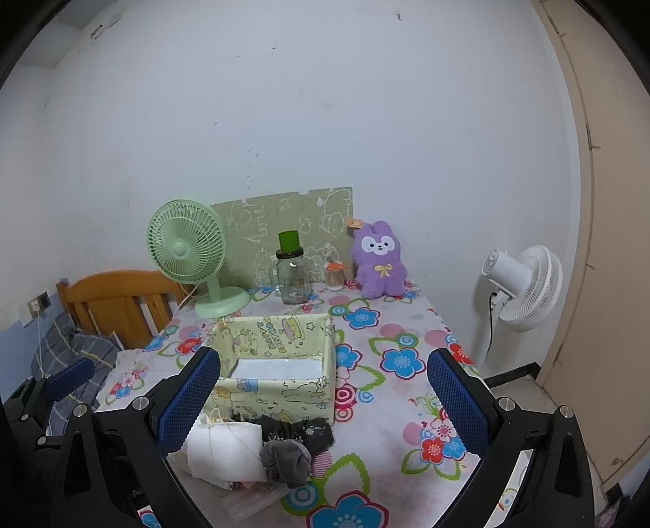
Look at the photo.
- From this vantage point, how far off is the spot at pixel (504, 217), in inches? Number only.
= 27.8
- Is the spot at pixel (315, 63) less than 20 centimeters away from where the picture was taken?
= no
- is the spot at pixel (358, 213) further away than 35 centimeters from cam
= yes
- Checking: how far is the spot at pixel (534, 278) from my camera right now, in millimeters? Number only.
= 555
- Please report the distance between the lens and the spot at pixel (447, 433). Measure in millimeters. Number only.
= 256
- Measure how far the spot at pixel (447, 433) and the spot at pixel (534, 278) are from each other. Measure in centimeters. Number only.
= 59.4
